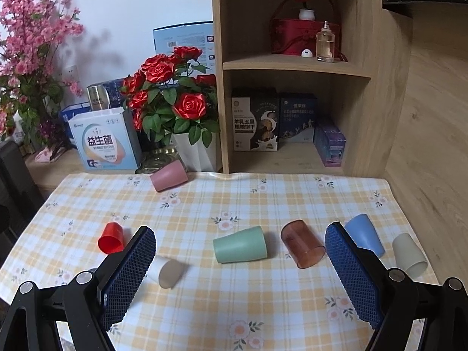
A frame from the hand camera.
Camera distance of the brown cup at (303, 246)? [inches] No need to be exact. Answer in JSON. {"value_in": 17}
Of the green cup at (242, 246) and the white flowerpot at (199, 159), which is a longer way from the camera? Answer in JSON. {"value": "white flowerpot"}
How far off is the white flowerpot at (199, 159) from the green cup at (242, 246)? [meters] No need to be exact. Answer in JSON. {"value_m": 0.35}
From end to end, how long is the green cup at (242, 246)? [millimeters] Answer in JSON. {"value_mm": 104}
